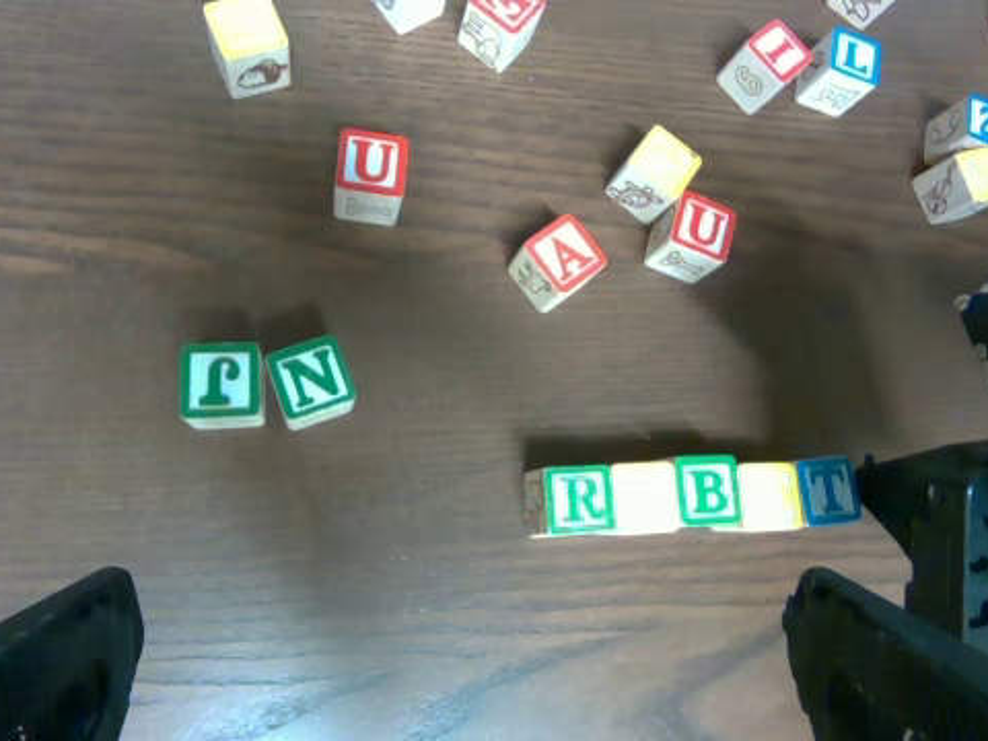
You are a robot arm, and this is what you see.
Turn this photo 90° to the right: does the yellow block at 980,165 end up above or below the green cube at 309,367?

Below.

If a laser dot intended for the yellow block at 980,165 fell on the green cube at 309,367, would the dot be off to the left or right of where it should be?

Left.

